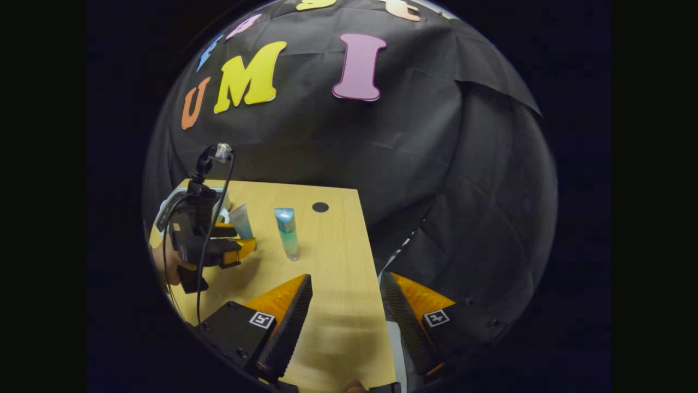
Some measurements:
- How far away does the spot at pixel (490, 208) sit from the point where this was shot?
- It's 0.530 m away.
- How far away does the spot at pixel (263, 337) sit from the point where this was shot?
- It's 0.055 m away.
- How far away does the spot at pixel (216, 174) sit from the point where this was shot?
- It's 0.663 m away.
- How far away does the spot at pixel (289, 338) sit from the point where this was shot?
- It's 0.073 m away.
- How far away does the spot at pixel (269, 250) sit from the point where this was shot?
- It's 0.433 m away.
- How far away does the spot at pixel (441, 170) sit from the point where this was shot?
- It's 0.733 m away.
